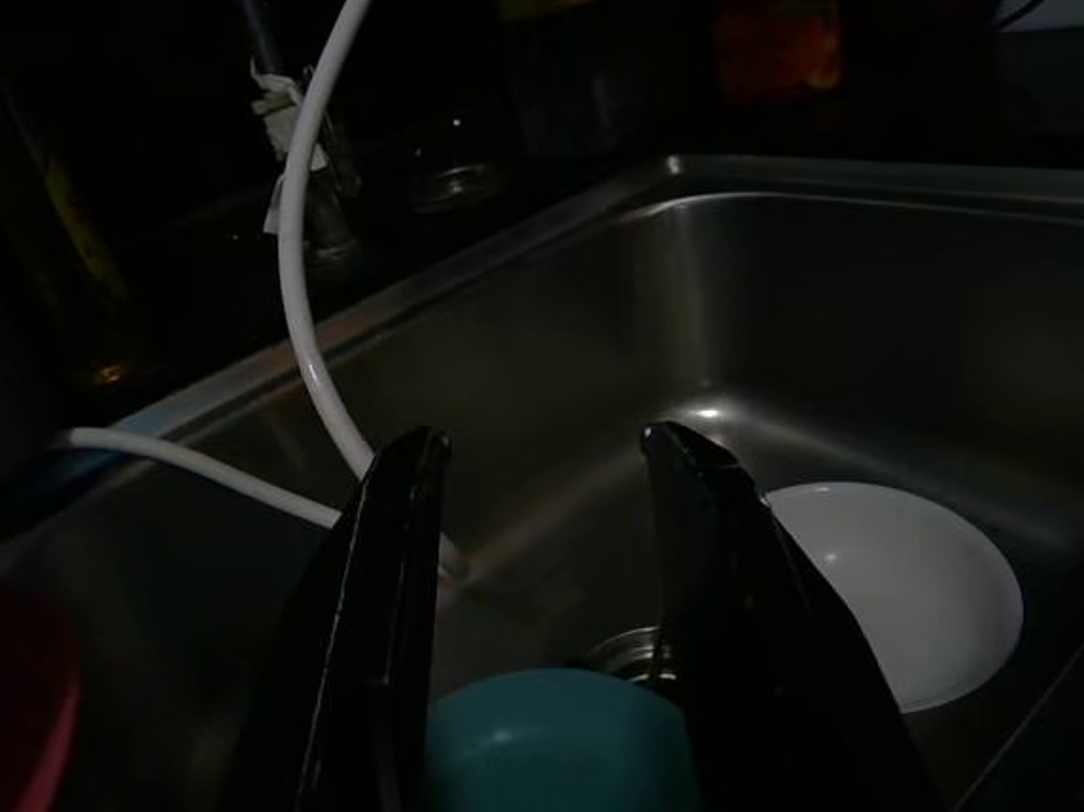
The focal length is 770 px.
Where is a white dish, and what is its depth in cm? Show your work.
Location: (931, 593)
Edge pixels: (855, 483), (985, 683)
Size in pixels = √((985 - 855)² + (683 - 483)²) = 239 px
Real size ≈ 11.9 cm
Distance from the camera = focal length · real size / size in pixels = 770 · 11.9 / 239 = 38.3 cm
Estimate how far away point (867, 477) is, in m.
0.478
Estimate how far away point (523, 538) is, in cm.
50.6
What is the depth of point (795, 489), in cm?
44.7
